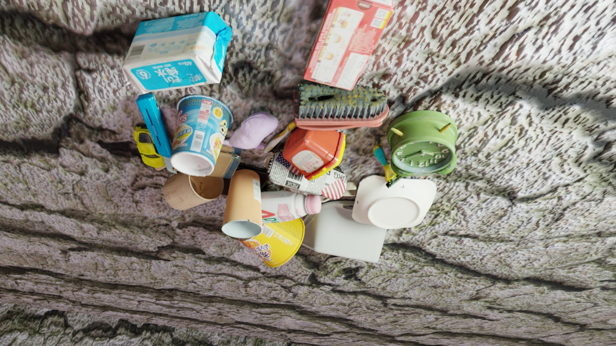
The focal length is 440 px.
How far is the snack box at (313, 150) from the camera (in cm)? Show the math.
Opposite edges: (282, 153), (343, 153)
Real size across the line of sight ≈ 10.6 cm
Size in pixels = 343 - 282 = 61 px
Depth = focal length * real size / size in pixels = 440 * 10.6 / 61 = 76.5 cm
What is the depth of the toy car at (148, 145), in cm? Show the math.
Opposite edges: (136, 125), (159, 170)
Real size across the line of sight ≈ 9.6 cm
Size in pixels = sqrt((159 - 136)^2 + (170 - 125)^2) = 51 px
Depth = focal length * real size / size in pixels = 440 * 9.6 / 51 = 82.8 cm
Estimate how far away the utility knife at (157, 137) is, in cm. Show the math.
Opposite edges: (143, 94), (175, 171)
Real size across the line of sight ≈ 15.1 cm
Size in pixels = sqrt((175 - 143)^2 + (171 - 94)^2) = 83 px
Depth = focal length * real size / size in pixels = 440 * 15.1 / 83 = 80.0 cm
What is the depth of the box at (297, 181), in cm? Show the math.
Opposite edges: (265, 164), (346, 185)
Real size across the line of sight ≈ 15.9 cm
Size in pixels = sqrt((346 - 265)^2 + (185 - 164)^2) = 84 px
Depth = focal length * real size / size in pixels = 440 * 15.9 / 84 = 83.3 cm
